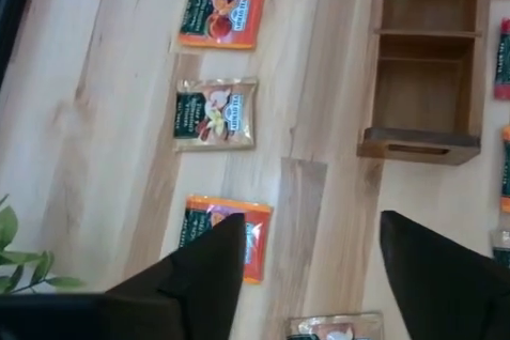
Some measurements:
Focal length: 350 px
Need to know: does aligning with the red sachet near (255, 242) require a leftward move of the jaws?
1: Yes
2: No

1: Yes

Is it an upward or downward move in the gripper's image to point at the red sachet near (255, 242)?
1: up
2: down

2: down

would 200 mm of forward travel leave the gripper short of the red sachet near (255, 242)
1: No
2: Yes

1: No

